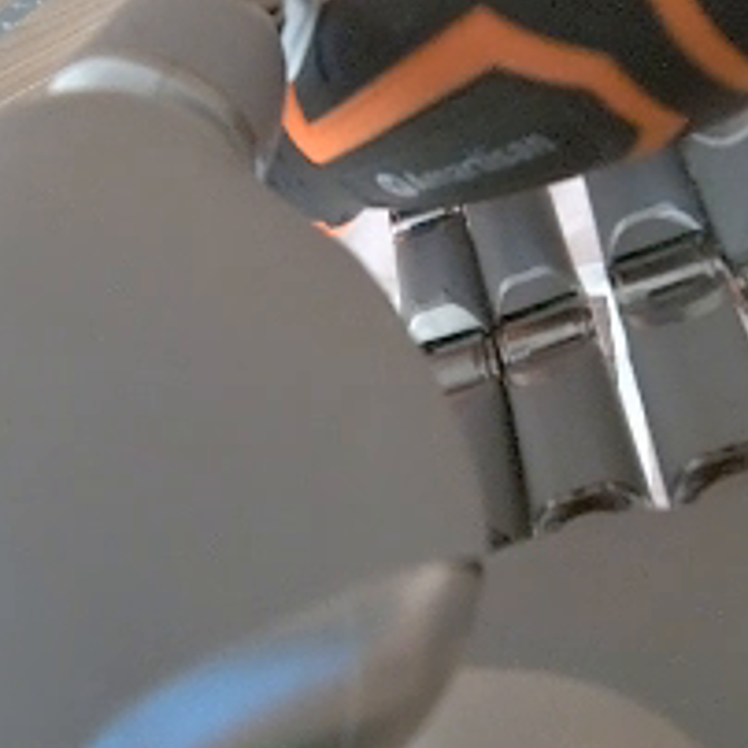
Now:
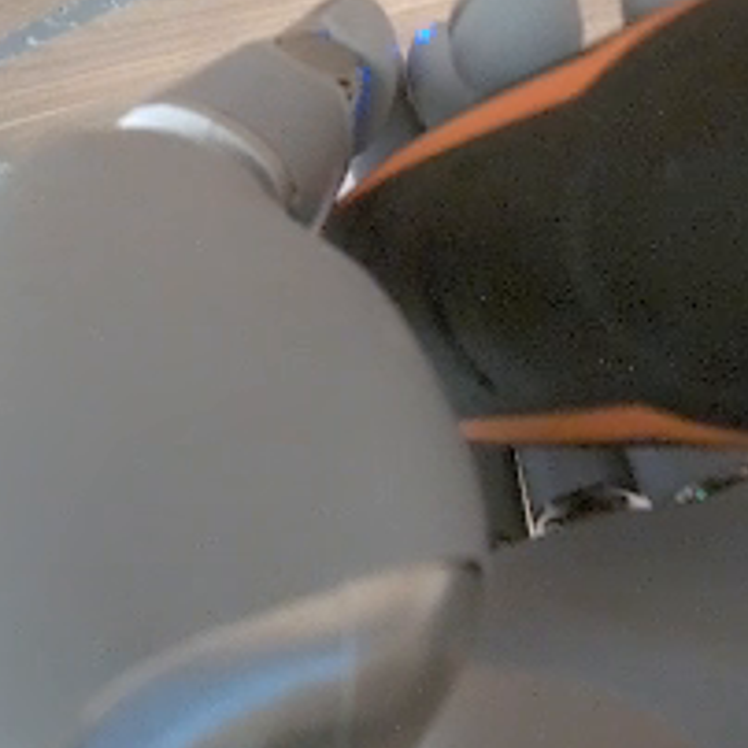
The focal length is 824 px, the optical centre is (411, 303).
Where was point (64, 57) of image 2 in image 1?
[39, 31]
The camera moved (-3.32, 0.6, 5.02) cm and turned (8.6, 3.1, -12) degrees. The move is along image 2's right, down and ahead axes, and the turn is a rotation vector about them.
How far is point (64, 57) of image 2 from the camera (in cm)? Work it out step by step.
Match in image 1: (39, 31)
Lens distortion: small, but non-square pixels can throw off triangulation
Estimated depth ≈ 55.9 cm
